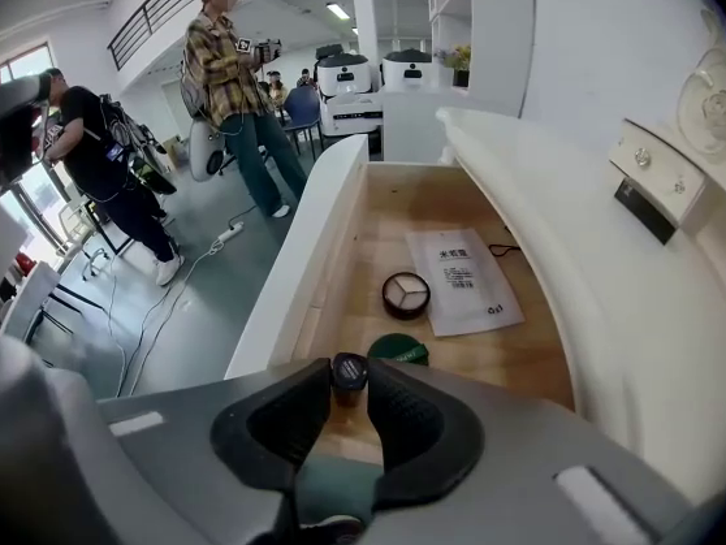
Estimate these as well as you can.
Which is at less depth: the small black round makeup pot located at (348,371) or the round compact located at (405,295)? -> small black round makeup pot
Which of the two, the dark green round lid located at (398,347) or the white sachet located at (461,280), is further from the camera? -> white sachet
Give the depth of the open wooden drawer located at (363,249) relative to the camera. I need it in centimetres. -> 25.8
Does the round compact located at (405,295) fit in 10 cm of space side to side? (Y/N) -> Y
